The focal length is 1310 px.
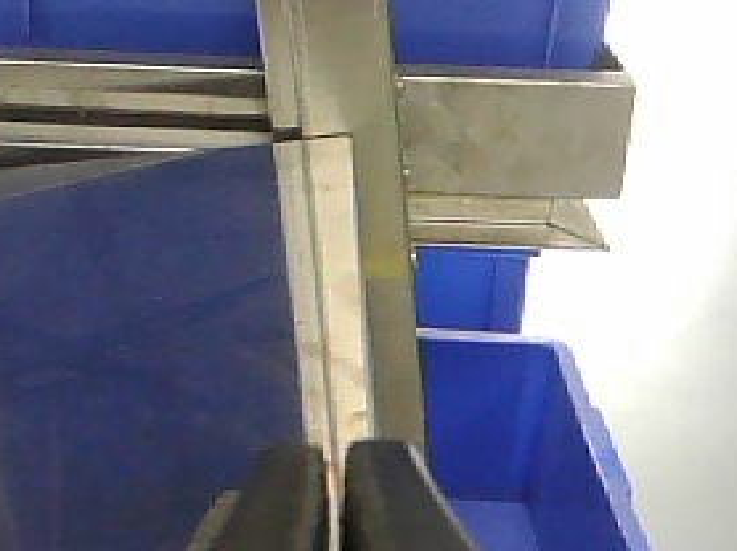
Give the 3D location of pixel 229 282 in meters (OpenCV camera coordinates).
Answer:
(-0.056, 0.003, 0.522)

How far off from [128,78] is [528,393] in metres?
0.714

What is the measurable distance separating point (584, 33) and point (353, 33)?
17.0 cm

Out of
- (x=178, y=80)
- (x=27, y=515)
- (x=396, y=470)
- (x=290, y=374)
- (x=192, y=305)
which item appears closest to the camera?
(x=396, y=470)

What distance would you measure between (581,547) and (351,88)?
0.635m

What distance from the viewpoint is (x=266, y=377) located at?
1.507 ft

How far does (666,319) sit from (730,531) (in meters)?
0.524

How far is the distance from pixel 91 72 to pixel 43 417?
0.939ft

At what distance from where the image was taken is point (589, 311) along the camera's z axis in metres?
2.182

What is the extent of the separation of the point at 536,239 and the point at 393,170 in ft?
0.466

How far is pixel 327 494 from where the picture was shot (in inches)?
4.59

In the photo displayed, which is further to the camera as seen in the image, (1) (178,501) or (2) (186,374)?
(2) (186,374)

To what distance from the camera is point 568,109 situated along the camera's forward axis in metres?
0.706

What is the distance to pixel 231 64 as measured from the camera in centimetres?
69.2

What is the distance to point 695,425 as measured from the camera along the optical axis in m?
1.884

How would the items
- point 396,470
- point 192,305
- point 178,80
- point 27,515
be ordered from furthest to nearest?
point 178,80 > point 192,305 > point 27,515 > point 396,470

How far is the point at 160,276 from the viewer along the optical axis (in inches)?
20.88

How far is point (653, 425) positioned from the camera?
1.894 m

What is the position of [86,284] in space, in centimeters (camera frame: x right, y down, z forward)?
(-11.4, 0.4, 52.9)

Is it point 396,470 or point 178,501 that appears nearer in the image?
point 396,470

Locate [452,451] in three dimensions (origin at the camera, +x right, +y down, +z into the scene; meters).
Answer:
(0.085, 0.180, 1.351)

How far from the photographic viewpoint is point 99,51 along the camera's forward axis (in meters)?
0.703

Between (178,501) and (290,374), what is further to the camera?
(290,374)
